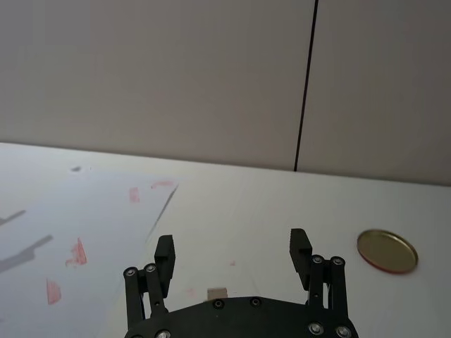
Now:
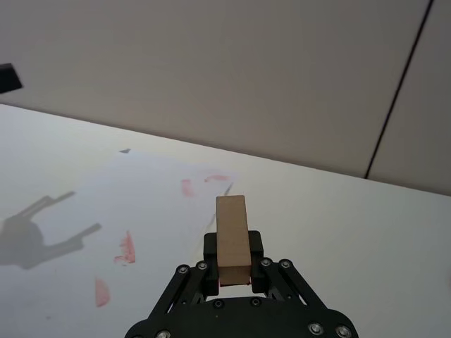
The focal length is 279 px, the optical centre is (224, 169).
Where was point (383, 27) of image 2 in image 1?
[281, 44]
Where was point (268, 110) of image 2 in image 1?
[202, 120]
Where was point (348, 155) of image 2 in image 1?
[276, 153]
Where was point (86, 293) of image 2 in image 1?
[38, 294]
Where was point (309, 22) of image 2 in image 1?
[223, 44]
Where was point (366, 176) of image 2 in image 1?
[294, 169]
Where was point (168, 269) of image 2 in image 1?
[115, 265]
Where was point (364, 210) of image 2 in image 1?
[290, 197]
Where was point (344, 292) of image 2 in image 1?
[268, 264]
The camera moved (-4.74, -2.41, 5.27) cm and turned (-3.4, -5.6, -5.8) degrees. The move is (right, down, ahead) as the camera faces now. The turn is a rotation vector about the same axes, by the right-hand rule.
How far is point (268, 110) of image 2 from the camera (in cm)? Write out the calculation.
In image 1: (202, 120)
Lens distortion: small
With the camera's turn undone = (202, 120) rotated by (3.4, 5.6, 5.8) degrees = (235, 102)
Parallax in x = 235 - 268 = -33 px
Pixels from centre = 235 - 224 = 11 px
Depth = (focal length * move right - pixels from centre * move ahead) / parallax = (279 * (-4.74) - 11 * 5.27) / (-33) = (-1322.46 - 57.97) / (-33) = -1380.43 / (-33) = 41.8 cm
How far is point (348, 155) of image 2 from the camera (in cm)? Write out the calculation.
In image 1: (276, 153)
Lens distortion: small
With the camera's turn undone = (276, 153) rotated by (3.4, 5.6, 5.8) degrees = (307, 143)
Parallax in x = 307 - 348 = -41 px
Pixels from centre = 307 - 224 = 83 px
Depth = (focal length * move right - pixels from centre * move ahead) / parallax = (279 * (-4.74) - 83 * 5.27) / (-41) = (-1322.46 - 437.41) / (-41) = -1759.87 / (-41) = 42.9 cm
